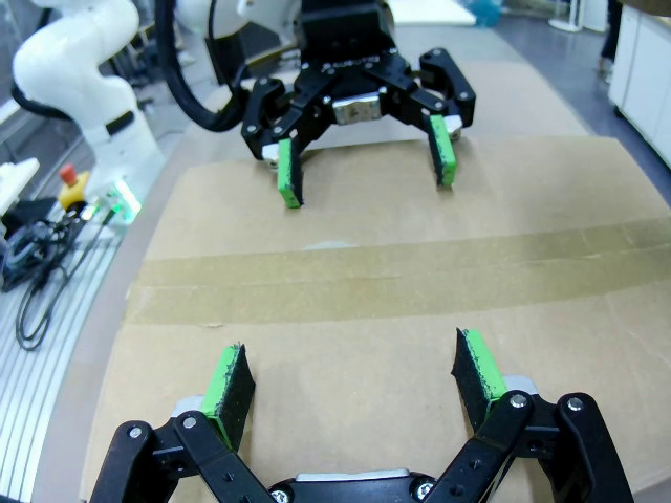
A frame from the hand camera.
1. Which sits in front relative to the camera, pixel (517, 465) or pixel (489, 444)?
pixel (489, 444)
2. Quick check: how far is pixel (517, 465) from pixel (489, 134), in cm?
42.3 centimeters
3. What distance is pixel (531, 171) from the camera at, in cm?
21.8 centimeters
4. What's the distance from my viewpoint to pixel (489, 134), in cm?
43.8 centimeters
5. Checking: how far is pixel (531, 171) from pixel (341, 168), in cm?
12.5 centimeters
